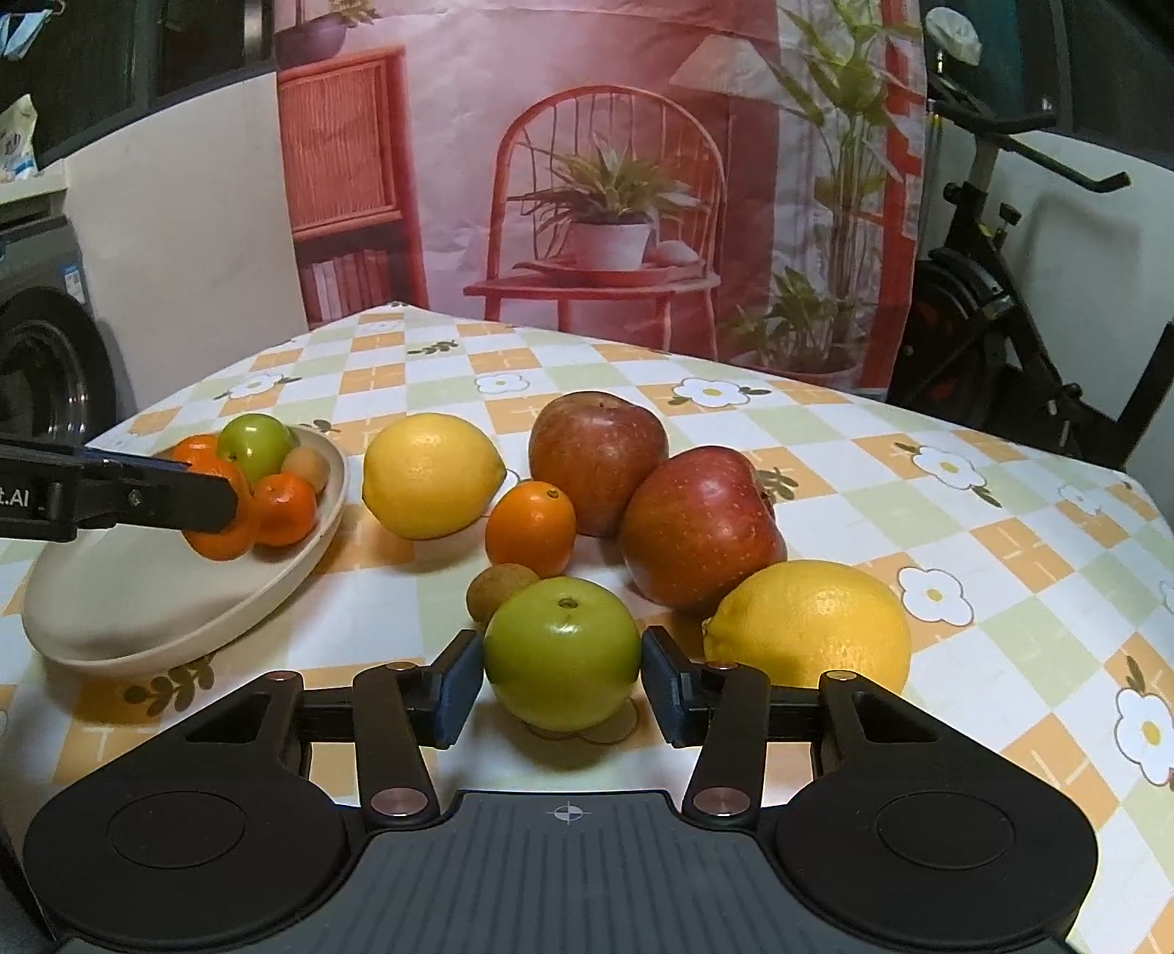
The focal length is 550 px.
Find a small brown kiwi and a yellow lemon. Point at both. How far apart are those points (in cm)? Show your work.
Small brown kiwi: pixel (483, 594), depth ≈ 18.9 cm
Yellow lemon: pixel (434, 472), depth ≈ 22.0 cm
Difference across the image ≈ 5.2 cm
Depth difference = 22.0 - 18.9 = 3.1 cm
Distance = sqrt(difference across the image^2 + depth difference^2) = sqrt(5.2^2 + 3.1^2) = 6.1 cm
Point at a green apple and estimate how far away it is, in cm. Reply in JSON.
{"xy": [564, 641], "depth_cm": 12.8}
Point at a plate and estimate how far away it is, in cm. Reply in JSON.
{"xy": [119, 601], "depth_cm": 20.3}
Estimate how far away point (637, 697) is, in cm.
17.4
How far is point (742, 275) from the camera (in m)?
0.926
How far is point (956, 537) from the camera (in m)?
0.236
